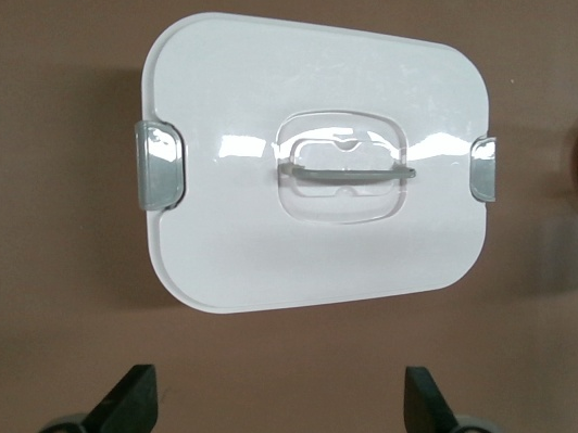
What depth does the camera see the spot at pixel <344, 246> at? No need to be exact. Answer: roughly 37 cm
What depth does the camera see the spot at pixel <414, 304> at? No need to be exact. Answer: roughly 58 cm
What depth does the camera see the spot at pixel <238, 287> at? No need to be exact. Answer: roughly 34 cm
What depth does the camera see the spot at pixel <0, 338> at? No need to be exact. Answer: roughly 42 cm
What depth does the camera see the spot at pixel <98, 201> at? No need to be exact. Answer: roughly 45 cm
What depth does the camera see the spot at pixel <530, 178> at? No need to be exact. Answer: roughly 63 cm
